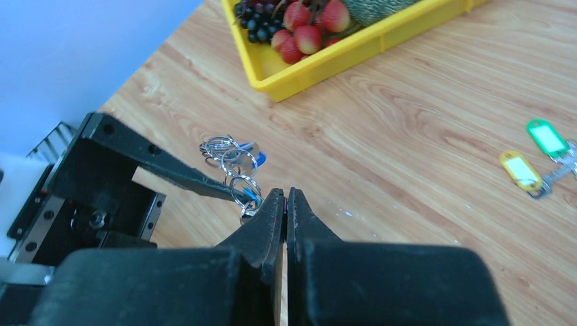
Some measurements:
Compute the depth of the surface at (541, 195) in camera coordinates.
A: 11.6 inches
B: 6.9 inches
A
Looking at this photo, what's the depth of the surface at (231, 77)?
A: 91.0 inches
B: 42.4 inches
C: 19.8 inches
C
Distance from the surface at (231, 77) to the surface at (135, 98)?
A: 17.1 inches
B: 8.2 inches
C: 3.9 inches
B
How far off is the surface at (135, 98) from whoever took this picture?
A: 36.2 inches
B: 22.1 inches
B
